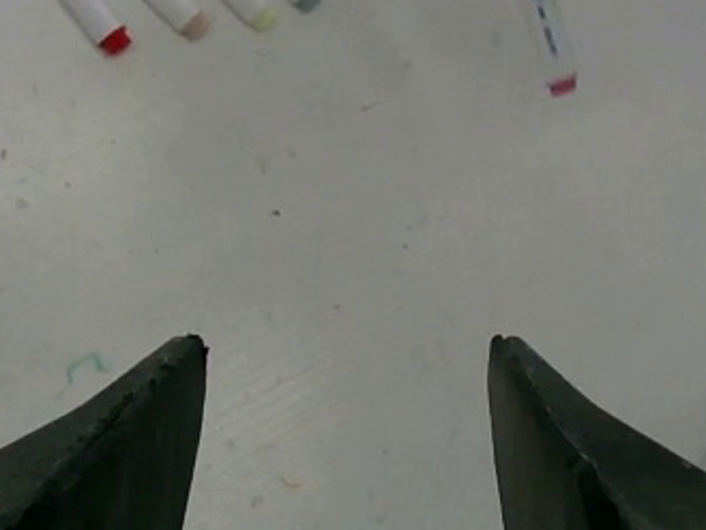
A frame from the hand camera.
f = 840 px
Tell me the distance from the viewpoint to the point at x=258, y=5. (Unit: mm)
Its depth is about 350 mm.
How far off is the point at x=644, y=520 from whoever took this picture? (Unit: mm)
The point at x=644, y=520 sits about 72 mm away.
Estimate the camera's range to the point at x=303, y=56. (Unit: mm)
The depth is 369 mm.
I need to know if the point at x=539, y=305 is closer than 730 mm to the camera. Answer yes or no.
yes
